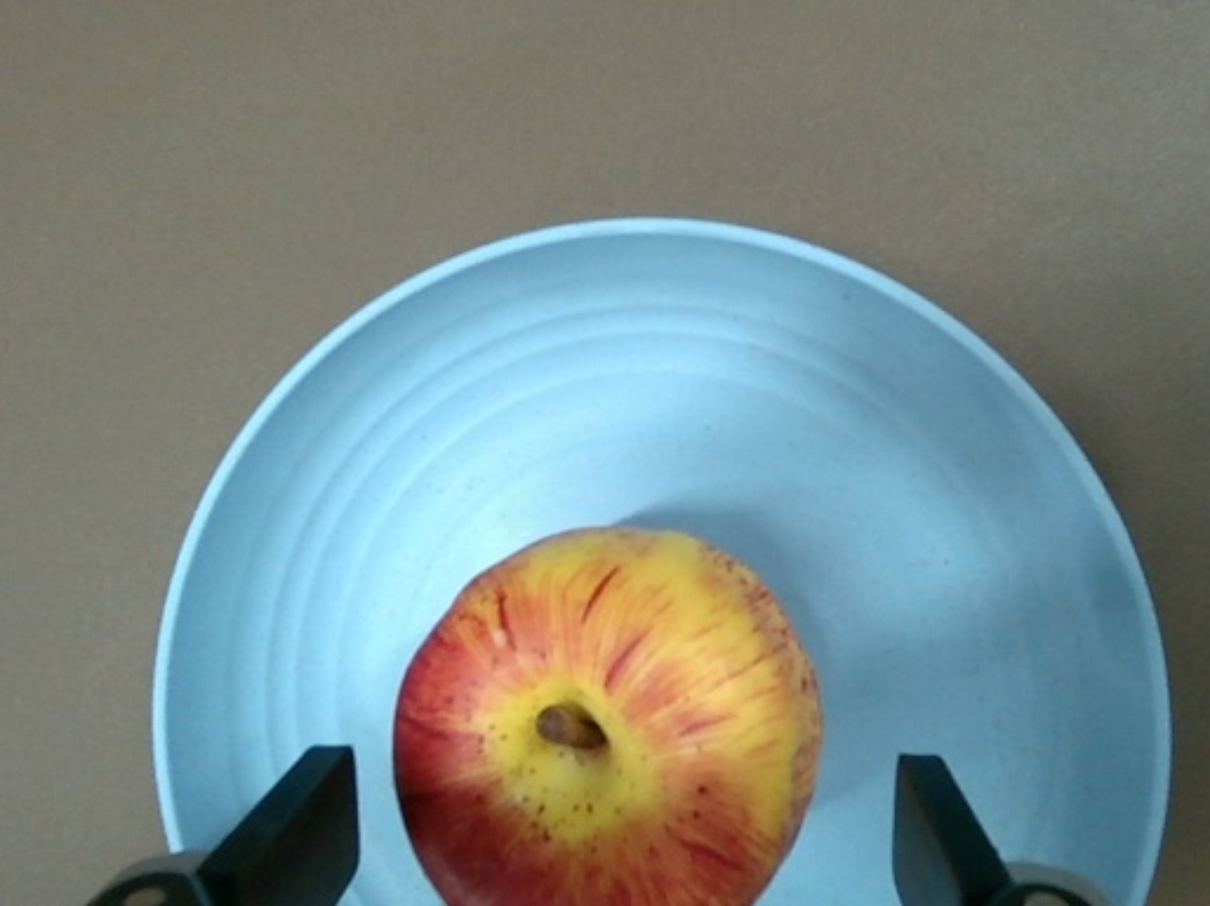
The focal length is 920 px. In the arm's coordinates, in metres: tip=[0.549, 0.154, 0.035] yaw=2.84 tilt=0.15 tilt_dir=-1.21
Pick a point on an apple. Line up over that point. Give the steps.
Apple: pixel (608, 711)
Where the gripper would land: (628, 806)
Gap right in the picture ≈ 0.001 m
Gap up in the picture ≈ 0.022 m
Picture right, in the arm's axes = (cos(yaw), sin(yaw)) = (cos(2.84), sin(2.84)) = (-0.955, 0.297)
Picture up, in the arm's axes = (-sin(yaw), cos(yaw)) = (-0.297, -0.955)
Move = gap right × picture right + gap up × picture up = 0.001 × (-0.955, 0.297) + 0.022 × (-0.297, -0.955) = (-0.007, -0.021) m
Goal = tip + move = (0.549, 0.154) + (-0.007, -0.021) = (0.542, 0.133) m
Distance to move = √((-0.007)² + (-0.021)²) = 0.022 m
Lined up to begin with (within 0.02 m)? 0.022 ≥ 0.02, so no
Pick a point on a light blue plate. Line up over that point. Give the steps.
Light blue plate: pixel (738, 387)
Where the gripper would land: (628, 806)
Gap right in the picture ≈ 0.021 m
Gap up in the picture ≈ 0.079 m
Picture right, in the arm's axes = (cos(yaw), sin(yaw)) = (cos(2.84), sin(2.84)) = (-0.955, 0.297)
Picture up, in the arm's axes = (-sin(yaw), cos(yaw)) = (-0.297, -0.955)
Move = gap right × picture right + gap up × picture up = 0.021 × (-0.955, 0.297) + 0.079 × (-0.297, -0.955) = (-0.044, -0.069) m
Goal = tip + move = (0.549, 0.154) + (-0.044, -0.069) = (0.505, 0.085) m
Distance to move = √((-0.044)² + (-0.069)²) = 0.082 m
Lined up to begin with (within 0.02 m)? 0.082 ≥ 0.02, so no
